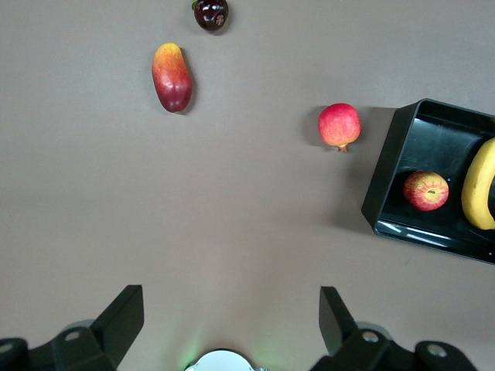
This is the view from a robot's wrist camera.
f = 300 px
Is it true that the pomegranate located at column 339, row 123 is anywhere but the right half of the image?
no
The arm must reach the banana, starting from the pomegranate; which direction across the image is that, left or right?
right
